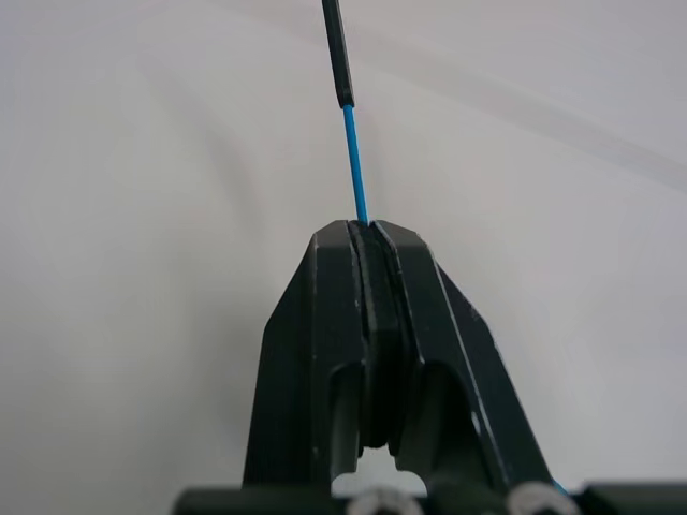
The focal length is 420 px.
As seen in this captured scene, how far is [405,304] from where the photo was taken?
64mm

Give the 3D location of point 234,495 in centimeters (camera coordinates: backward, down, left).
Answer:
(-4.8, 2.7, 1.2)

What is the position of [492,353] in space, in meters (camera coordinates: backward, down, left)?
(-0.061, 0.014, -0.022)

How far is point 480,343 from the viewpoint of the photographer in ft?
0.202

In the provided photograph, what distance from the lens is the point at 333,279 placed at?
0.066 meters

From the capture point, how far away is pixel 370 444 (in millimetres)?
69

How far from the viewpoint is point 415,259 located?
0.071 metres

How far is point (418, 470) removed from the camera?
0.066 meters

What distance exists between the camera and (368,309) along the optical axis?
6.3 centimetres

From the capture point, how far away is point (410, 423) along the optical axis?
64 millimetres

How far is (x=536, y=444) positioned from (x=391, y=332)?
26 millimetres

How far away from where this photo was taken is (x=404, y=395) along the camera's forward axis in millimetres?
62

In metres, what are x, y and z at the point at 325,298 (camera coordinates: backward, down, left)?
(-0.063, 0.007, 0.002)
